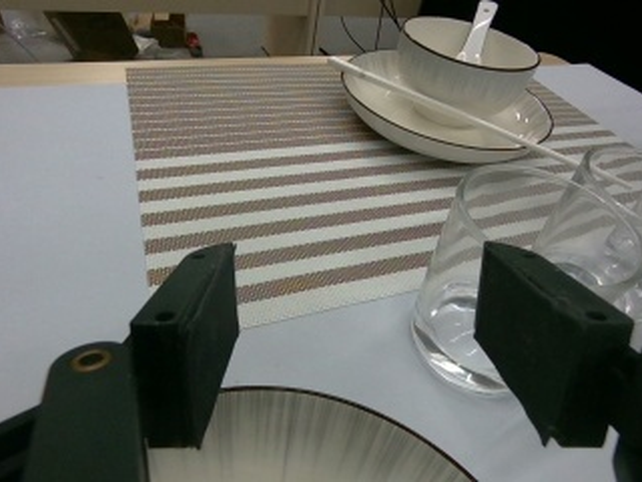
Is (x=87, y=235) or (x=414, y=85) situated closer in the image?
(x=87, y=235)

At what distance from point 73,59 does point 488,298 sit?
2139 millimetres

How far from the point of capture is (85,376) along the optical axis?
0.06m

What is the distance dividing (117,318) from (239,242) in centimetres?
7.8

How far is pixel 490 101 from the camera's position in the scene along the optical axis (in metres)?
0.33

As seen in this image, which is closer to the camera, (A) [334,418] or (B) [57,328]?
(A) [334,418]

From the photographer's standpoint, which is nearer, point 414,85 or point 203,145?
point 203,145

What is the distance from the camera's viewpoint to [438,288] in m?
0.19

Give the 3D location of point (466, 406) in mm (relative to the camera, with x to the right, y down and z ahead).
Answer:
(67, 76, 200)

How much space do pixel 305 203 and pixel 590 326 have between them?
0.23 meters

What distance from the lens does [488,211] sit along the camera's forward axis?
0.20m

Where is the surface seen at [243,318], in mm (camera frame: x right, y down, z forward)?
(-38, 38, 217)

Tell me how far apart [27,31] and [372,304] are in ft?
7.63

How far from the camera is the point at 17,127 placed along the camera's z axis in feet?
0.99

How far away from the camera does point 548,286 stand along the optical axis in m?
0.08

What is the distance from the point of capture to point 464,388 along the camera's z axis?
0.662 feet

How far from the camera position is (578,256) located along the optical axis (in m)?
0.19
